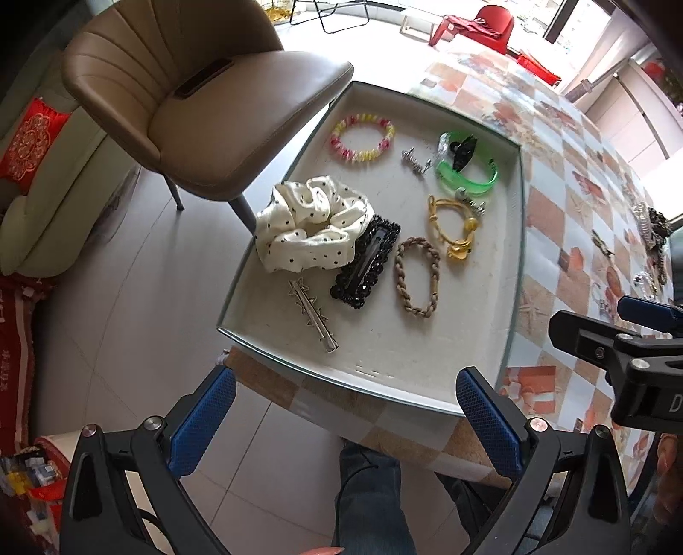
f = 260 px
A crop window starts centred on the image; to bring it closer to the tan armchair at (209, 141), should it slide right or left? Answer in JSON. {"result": "left"}
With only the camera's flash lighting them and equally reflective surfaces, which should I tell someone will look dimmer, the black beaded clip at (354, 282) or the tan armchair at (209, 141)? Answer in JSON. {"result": "the tan armchair"}
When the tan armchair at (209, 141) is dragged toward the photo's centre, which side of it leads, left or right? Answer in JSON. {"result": "right"}
